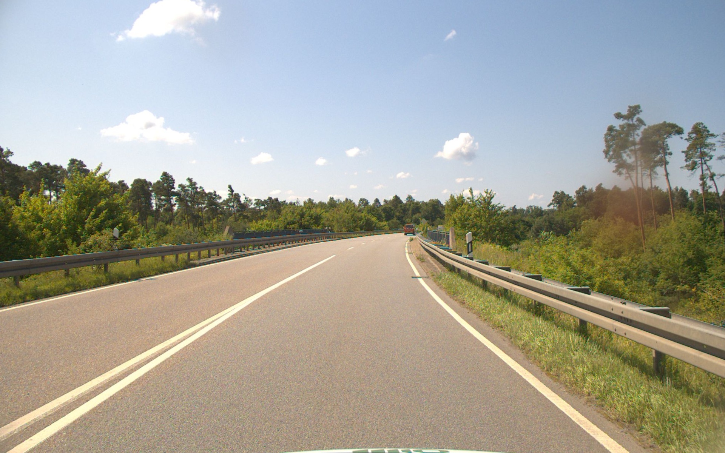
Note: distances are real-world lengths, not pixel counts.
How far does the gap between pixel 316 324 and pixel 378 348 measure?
2.01 metres

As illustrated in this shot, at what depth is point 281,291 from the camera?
46.0ft

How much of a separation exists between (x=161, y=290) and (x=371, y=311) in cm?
580

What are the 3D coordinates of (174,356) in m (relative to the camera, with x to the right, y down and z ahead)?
(-2.25, 1.48, 7.09)

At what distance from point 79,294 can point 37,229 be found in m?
14.5

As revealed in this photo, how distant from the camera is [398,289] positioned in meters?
14.8

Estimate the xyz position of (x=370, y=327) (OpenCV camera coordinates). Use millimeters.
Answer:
(29, 1522, 9281)

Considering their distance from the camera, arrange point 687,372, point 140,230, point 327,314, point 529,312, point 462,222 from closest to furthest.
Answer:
point 687,372, point 529,312, point 327,314, point 140,230, point 462,222

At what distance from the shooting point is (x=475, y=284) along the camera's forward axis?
14.3m

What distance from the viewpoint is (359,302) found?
12251 millimetres

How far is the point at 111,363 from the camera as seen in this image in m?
6.68

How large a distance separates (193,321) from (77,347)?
7.21 feet

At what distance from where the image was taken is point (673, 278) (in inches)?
2574

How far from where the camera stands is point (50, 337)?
8.26 meters

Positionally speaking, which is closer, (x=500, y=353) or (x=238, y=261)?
(x=500, y=353)

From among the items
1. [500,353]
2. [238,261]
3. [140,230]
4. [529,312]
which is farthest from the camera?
[140,230]

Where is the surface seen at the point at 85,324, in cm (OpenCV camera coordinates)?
(-431, 148, 928)

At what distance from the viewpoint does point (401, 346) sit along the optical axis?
786 centimetres

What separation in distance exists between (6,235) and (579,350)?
20319 mm

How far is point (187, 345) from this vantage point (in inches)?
301

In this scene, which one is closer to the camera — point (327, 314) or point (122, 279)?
point (327, 314)

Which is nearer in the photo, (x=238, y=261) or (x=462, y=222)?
(x=238, y=261)

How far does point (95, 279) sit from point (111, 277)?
1.60ft
